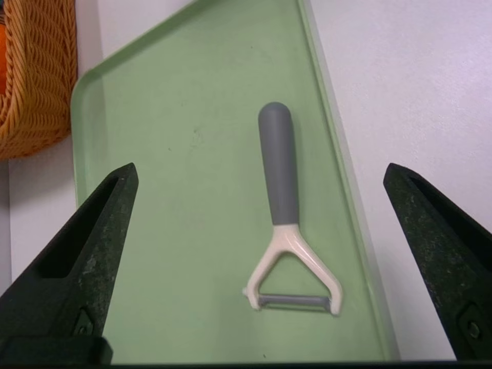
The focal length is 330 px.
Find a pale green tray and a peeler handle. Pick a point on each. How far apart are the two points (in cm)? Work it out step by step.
Pale green tray: pixel (168, 101), depth: about 30.0 cm
Peeler handle: pixel (275, 121), depth: about 21.9 cm
Difference in the image plane: about 9.3 cm
Depth difference = 30.0 - 21.9 = 8.1 cm
Straight-line distance = sqrt(difference in the image plane^2 + depth difference^2) = sqrt(9.3^2 + 8.1^2) = 12.3 cm
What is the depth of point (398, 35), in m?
0.207
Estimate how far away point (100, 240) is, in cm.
8.5
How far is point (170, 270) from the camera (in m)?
0.279
